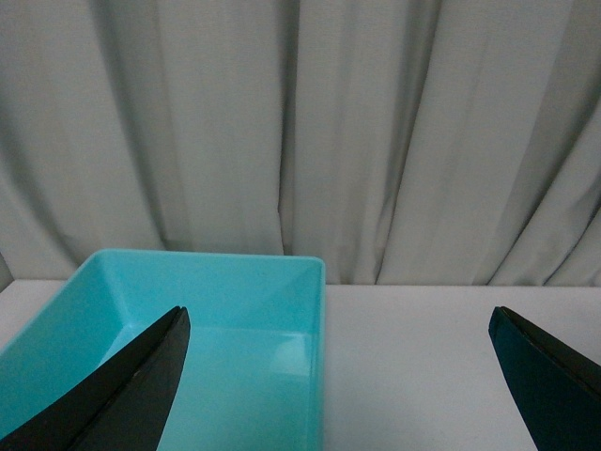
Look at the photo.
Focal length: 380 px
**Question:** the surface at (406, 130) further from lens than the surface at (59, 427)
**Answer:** Yes.

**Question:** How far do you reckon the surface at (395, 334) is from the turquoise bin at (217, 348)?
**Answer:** About 8.1 in.

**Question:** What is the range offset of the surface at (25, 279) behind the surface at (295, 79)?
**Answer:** About 6.4 in.

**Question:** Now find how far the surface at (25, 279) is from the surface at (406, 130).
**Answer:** About 21.0 in.

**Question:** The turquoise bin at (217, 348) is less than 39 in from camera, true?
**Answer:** Yes.

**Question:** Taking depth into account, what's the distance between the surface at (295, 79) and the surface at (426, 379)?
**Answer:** About 12.9 in.

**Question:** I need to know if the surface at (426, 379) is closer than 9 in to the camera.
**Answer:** No.

